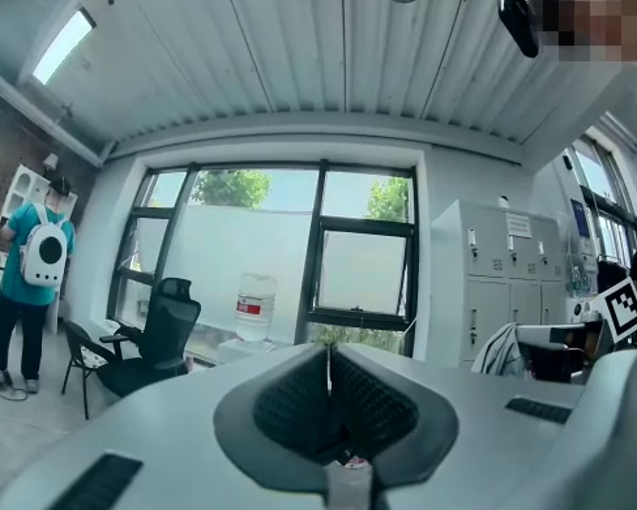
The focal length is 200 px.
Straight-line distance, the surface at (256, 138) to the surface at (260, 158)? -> Roughly 0.284 m in a straight line.
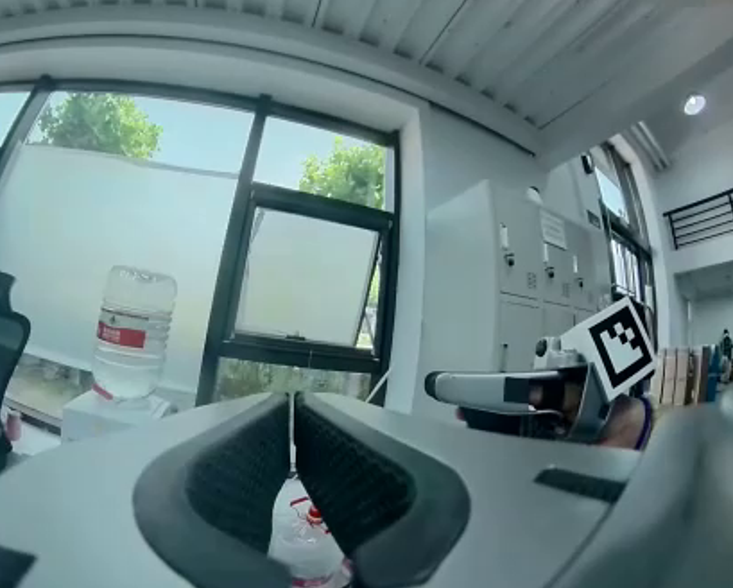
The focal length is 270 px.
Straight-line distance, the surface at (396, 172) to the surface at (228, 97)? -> Roughly 1.284 m in a straight line.
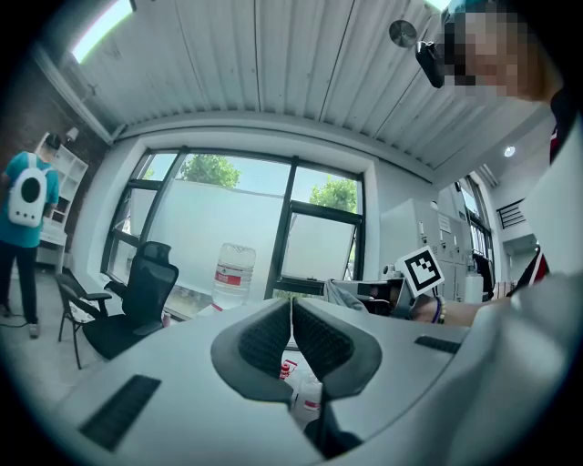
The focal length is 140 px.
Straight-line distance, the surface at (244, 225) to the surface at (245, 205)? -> Roughly 0.255 m in a straight line.
